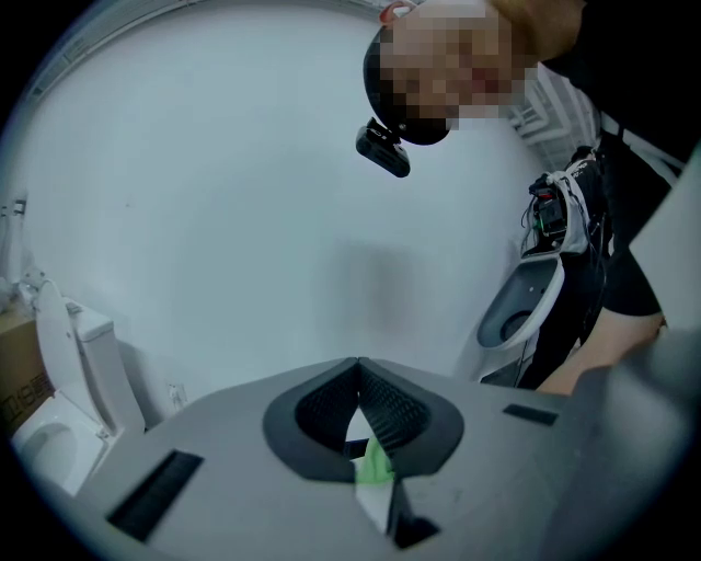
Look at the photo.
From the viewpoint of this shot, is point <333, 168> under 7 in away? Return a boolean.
false
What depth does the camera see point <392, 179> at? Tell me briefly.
From the viewpoint of this photo, point <392, 179> is 19.5 in away.
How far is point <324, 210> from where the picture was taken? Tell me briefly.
Point <324, 210> lies at roughly 17.5 in from the camera.
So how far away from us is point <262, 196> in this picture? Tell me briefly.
The depth of point <262, 196> is 15.3 in.
